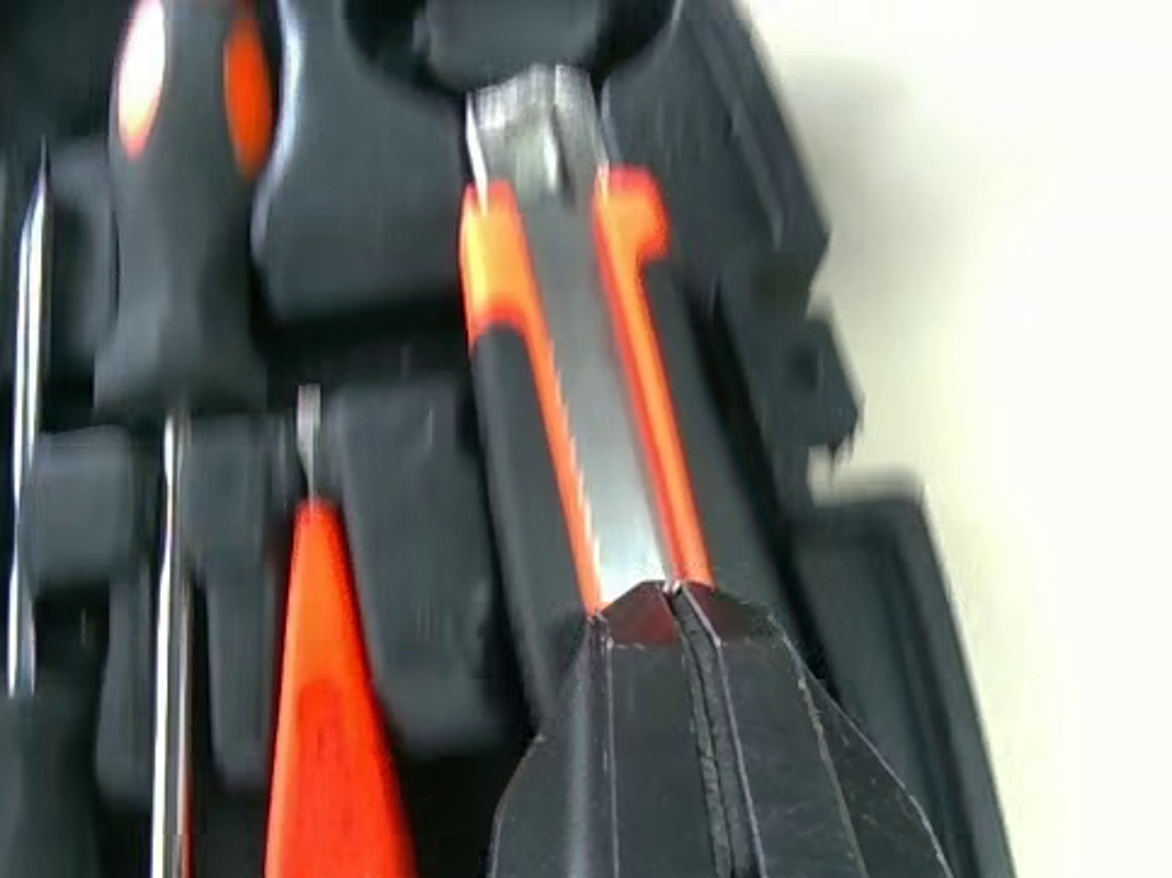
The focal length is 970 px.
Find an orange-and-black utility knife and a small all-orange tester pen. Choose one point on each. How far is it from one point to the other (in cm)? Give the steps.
Orange-and-black utility knife: pixel (573, 418), depth ≈ 12.2 cm
Small all-orange tester pen: pixel (333, 830), depth ≈ 11.2 cm
Difference in the image plane ≈ 5.7 cm
Depth difference = 12.2 - 11.2 = 1.0 cm
Straight-line distance = √(difference in the image plane² + depth difference²) = √(5.7² + 1.0²) = 5.8 cm
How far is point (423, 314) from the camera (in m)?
0.152
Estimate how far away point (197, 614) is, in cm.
12.8
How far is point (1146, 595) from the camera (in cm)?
14.1
